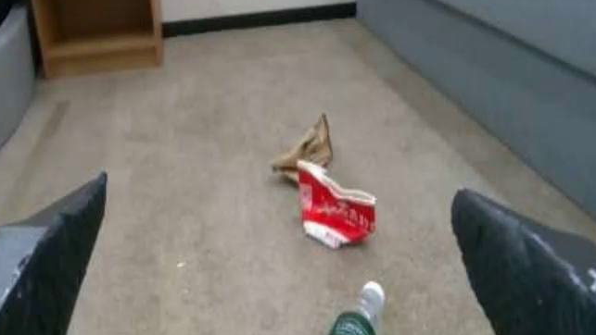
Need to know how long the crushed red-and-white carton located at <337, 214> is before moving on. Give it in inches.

5.8in.

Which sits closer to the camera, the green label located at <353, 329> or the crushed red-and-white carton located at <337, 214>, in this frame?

The green label.

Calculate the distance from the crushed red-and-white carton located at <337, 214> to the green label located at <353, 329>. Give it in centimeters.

26.1cm.

